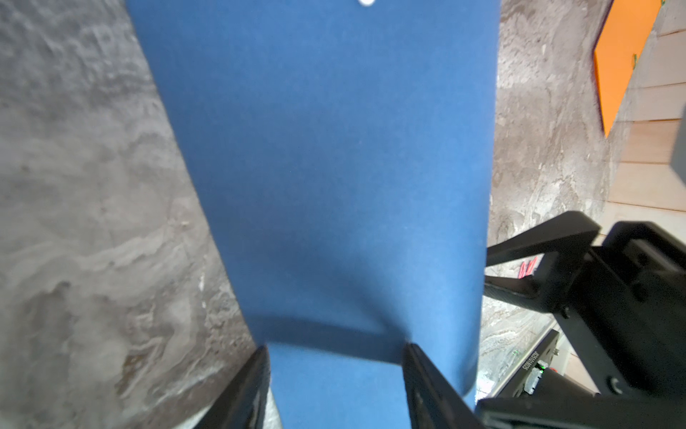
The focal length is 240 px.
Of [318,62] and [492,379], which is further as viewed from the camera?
[492,379]

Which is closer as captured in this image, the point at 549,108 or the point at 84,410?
the point at 84,410

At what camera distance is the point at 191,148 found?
6.7 centimetres

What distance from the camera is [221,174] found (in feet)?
0.233

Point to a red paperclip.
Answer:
(530, 267)

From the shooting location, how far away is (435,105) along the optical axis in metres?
0.082

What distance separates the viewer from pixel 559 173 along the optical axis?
23.7 cm

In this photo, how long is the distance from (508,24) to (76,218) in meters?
0.203

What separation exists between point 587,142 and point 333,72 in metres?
0.340

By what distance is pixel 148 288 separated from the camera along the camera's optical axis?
2.71 inches

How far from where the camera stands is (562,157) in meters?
0.231

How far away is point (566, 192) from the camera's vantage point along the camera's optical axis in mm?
263

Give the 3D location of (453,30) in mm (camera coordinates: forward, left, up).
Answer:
(78, -38, 57)

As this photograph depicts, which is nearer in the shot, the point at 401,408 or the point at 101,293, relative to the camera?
the point at 101,293

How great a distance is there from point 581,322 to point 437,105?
15.7 centimetres

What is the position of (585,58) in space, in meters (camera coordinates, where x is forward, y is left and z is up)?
(0.203, -0.210, 0.127)

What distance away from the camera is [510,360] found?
0.983 ft

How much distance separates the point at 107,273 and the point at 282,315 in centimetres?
5.3
